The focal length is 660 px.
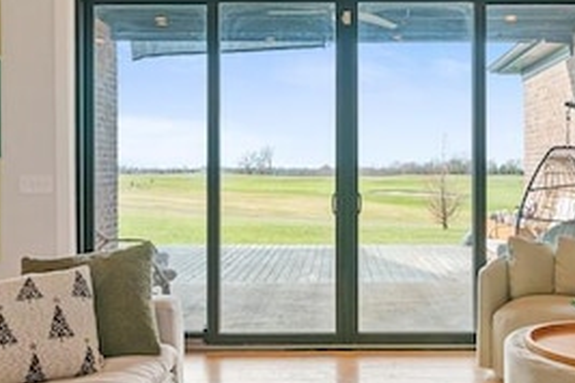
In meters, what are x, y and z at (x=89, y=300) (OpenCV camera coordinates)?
(-0.77, 0.43, 2.68)

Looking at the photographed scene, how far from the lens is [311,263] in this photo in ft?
14.5

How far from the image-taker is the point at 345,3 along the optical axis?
4.21 meters

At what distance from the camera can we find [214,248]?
4.42 metres

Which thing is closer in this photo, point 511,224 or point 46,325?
point 46,325

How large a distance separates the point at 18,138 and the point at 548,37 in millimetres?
3459

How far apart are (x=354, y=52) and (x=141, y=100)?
57.4 inches

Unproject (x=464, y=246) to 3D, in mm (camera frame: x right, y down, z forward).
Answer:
(1182, 363, 4286)

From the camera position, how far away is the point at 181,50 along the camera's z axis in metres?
4.43

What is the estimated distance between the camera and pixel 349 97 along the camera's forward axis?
4.27m

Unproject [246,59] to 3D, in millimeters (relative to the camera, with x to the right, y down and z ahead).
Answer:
(-257, -879, 4356)

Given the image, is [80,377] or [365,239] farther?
[365,239]

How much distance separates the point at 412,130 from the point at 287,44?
3.29 ft

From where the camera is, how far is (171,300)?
309cm

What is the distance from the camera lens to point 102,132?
446cm

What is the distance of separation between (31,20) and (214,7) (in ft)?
3.65

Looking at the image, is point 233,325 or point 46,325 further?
point 233,325

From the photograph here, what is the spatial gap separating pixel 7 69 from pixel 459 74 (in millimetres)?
2837

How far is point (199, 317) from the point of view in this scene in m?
4.47

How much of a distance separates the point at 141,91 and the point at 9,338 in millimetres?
2295

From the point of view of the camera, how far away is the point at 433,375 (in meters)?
3.74
